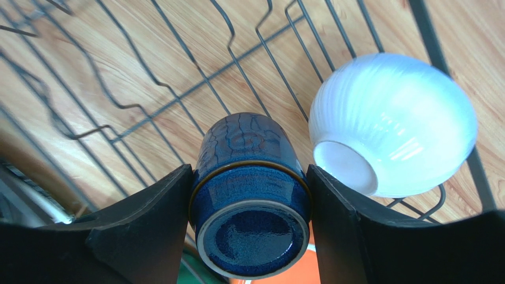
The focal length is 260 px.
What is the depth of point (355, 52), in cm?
26.3
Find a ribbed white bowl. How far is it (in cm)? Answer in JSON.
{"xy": [393, 119], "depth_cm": 15.4}
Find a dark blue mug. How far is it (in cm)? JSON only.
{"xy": [251, 199], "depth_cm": 10.1}
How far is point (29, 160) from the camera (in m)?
0.234
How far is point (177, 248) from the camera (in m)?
0.113
